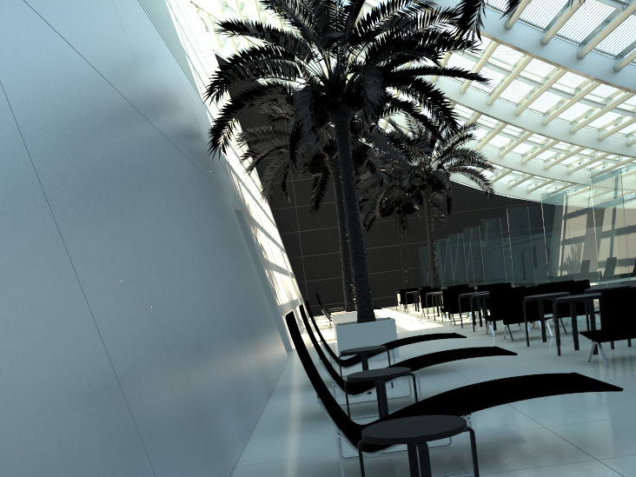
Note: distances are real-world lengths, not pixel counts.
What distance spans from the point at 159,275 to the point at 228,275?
169 inches

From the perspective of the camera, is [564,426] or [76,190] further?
[564,426]

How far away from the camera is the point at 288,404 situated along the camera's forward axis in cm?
867

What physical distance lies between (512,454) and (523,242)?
543 inches

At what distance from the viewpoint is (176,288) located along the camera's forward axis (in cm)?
616

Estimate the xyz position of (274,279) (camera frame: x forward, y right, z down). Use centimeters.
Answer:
(1972, -113, 107)

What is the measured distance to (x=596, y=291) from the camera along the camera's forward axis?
37.8 feet

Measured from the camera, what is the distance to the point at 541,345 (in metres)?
11.6

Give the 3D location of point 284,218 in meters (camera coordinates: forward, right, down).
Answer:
(37.95, -1.63, -0.91)

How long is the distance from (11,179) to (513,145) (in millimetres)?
27376

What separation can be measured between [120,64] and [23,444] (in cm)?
582

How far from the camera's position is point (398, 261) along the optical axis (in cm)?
3777

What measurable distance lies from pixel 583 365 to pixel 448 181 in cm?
1623

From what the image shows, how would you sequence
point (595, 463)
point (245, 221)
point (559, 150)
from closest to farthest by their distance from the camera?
1. point (595, 463)
2. point (245, 221)
3. point (559, 150)

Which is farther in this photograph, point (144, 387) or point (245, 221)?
point (245, 221)

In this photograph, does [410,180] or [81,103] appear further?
[410,180]

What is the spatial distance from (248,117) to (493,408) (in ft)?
107

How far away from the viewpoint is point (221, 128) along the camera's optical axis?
42.0ft

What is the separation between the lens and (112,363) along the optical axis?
3.75 meters

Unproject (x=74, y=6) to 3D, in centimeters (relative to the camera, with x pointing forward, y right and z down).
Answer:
(651, -193, -180)

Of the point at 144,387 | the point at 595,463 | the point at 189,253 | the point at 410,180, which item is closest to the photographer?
the point at 144,387

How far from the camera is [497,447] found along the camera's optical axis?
526 centimetres

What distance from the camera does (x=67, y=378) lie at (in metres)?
3.09
